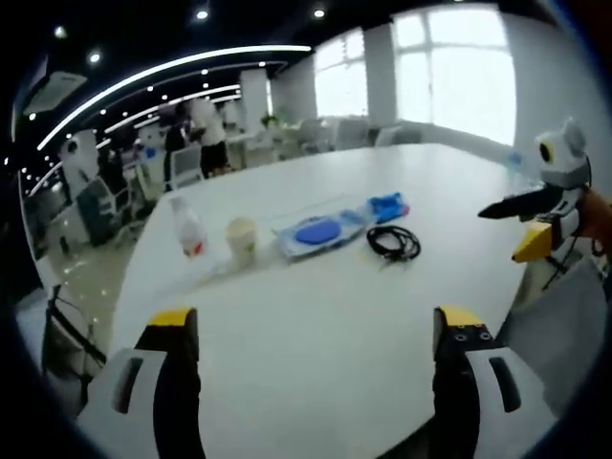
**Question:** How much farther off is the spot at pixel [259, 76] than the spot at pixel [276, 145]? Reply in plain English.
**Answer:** The spot at pixel [259, 76] is farther from the camera than the spot at pixel [276, 145] by 1286 mm.

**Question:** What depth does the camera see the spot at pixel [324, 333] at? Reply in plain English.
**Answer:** The estimated depth of the spot at pixel [324, 333] from the camera is 257 mm.

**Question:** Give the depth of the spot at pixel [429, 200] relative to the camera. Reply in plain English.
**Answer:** The distance from the camera to the spot at pixel [429, 200] is 593 mm.

